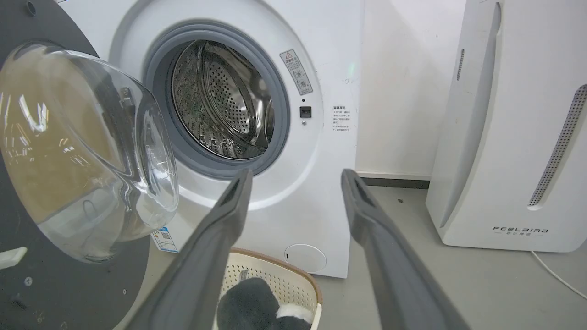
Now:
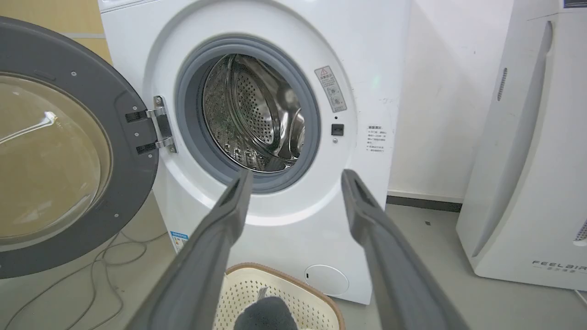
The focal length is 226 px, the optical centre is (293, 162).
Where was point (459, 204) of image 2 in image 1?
[427, 181]
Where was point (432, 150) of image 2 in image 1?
[401, 132]
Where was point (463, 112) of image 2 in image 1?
[429, 94]
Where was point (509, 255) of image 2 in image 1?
[471, 224]
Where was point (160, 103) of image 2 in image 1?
[128, 94]
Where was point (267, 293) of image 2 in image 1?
[248, 275]
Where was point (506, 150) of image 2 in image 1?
[464, 126]
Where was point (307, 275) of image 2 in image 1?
[287, 255]
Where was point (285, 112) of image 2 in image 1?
[259, 101]
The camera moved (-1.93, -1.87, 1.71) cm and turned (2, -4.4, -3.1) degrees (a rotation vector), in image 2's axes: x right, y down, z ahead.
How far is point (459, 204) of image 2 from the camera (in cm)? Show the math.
Same point in image 1: (427, 181)
Lens distortion: small
Corrected for the turn = (427, 181) rotated by (-2, 4.4, 3.1) degrees = (451, 198)
Disparity in x = 451 − 459 = -8 px, too small to triangulate
Estimated depth ≈ 88.5 cm
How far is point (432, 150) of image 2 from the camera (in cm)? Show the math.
Same point in image 1: (401, 132)
Lens distortion: small
Corrected for the turn = (401, 132) rotated by (-2, 4.4, 3.1) degrees = (424, 145)
Disparity in x = 424 − 432 = -8 px, too small to triangulate
Estimated depth ≈ 83.2 cm
